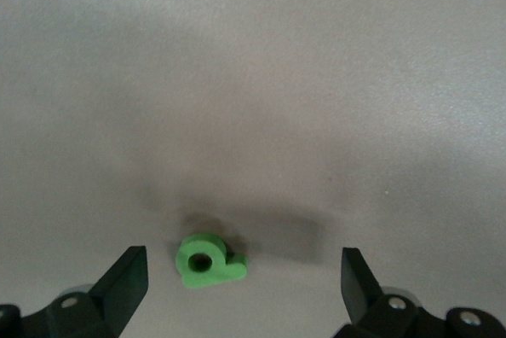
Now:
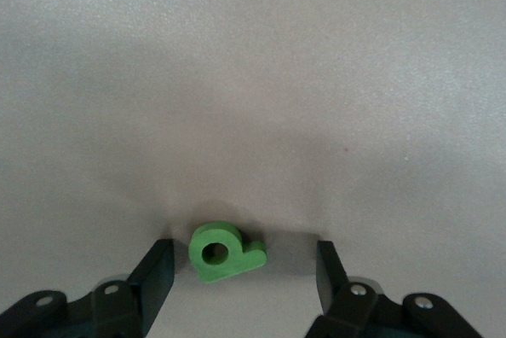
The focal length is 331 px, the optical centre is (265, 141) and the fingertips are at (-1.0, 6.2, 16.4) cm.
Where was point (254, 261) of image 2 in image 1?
[236, 273]
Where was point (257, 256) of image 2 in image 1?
[238, 269]
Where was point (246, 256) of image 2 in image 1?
[228, 268]
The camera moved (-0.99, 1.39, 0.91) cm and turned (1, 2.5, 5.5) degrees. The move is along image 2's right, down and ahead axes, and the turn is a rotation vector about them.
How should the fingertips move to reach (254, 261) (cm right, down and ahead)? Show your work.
Match in image 1: (236, 273)
Lens distortion: small
Corrected for the turn = (236, 273) rotated by (-1, -2.5, -5.5) degrees = (234, 283)
Disparity in y = 283 - 261 = 22 px
Pixels from centre = 283 - 141 = 142 px
Depth = (focal length * move down - pixels from centre * move ahead) / disparity = (331 * 1.39 - 142 * 0.91) / 22 = (460.09 - 129.22) / 22 = 330.87 / 22 = 15.0 cm
Right of the camera = (x - centre x) * depth / focal length = (254 - 265) * 15.0 / 331 = -0.5 cm
Down from the camera = (y - centre y) * depth / focal length = (261 - 141) * 15.0 / 331 = 5.4 cm
Offset = (right, down, depth) - fingertips = (-0.5, 5.4, 15.0) - (-1.0, 6.2, 16.4) = (0.5, -0.8, -1.4) cm
Is that point where the fingertips would close? yes
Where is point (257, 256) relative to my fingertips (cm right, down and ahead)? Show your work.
Match in image 1: (238, 269)
Lens distortion: small
Corrected for the turn = (238, 269) rotated by (-1, -2.5, -5.5) degrees = (236, 279)
Disparity in y = 279 - 256 = 23 px
Pixels from centre = 279 - 141 = 138 px
Depth = (focal length * move down - pixels from centre * move ahead) / disparity = (331 * 1.39 - 138 * 0.91) / 23 = (460.09 - 125.58) / 23 = 334.51 / 23 = 14.5 cm
Right of the camera = (x - centre x) * depth / focal length = (257 - 265) * 14.5 / 331 = -0.4 cm
Down from the camera = (y - centre y) * depth / focal length = (256 - 141) * 14.5 / 331 = 5.0 cm
Offset = (right, down, depth) - fingertips = (-0.4, 5.0, 14.5) - (-1.0, 6.2, 16.4) = (0.6, -1.2, -1.9) cm
Is that point where the fingertips would close? maybe
